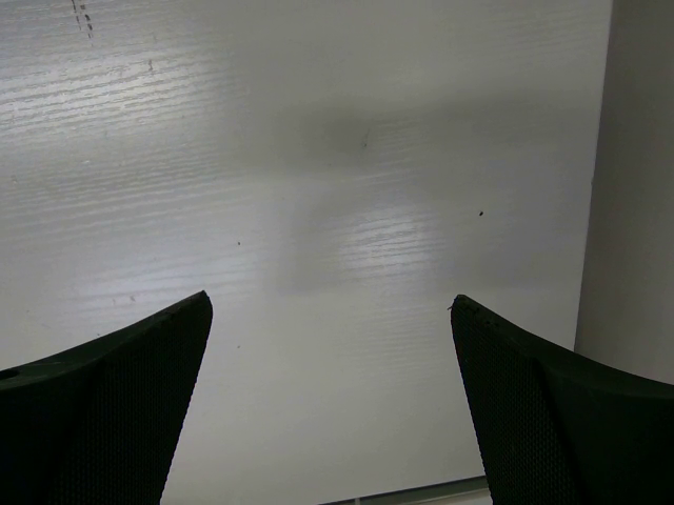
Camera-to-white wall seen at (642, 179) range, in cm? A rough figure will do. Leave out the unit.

20

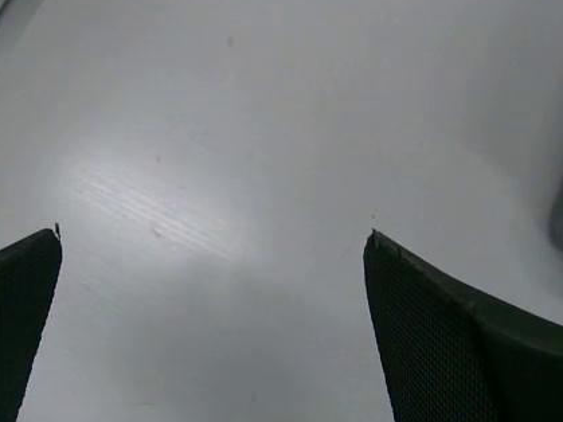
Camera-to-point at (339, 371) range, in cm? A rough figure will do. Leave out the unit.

41

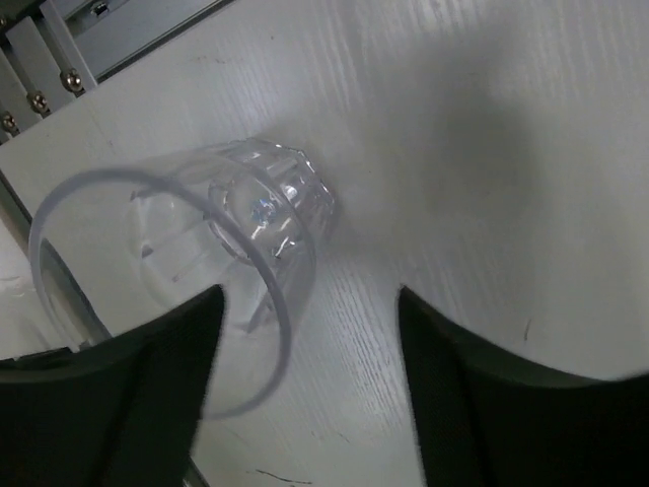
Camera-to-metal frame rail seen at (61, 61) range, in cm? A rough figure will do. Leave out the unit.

19

